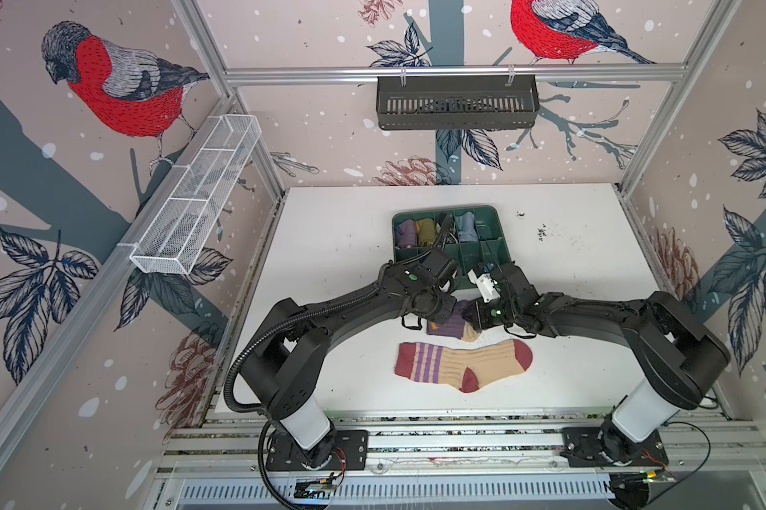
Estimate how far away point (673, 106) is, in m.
0.992
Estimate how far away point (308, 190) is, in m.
1.252
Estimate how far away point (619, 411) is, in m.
0.632
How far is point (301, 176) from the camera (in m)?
1.221
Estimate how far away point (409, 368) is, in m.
0.845
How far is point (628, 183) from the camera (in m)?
1.227
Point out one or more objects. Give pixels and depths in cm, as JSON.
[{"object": "black hanging wire basket", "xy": [444, 105], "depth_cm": 107.4}, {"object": "beige maroon striped sock", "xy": [467, 369], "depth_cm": 84.1}, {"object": "rolled purple sock", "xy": [409, 232], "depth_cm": 102.3}, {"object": "rolled blue grey sock", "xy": [468, 232], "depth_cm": 102.1}]
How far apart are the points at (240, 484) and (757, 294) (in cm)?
110.5
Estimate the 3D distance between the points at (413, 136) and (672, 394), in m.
0.887
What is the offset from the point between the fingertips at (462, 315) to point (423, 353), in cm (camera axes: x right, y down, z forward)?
-9.6, 8.1, -3.4
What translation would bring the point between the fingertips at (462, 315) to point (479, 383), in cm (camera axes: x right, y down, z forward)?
3.1, 13.3, -7.8
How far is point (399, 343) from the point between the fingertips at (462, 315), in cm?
16.8
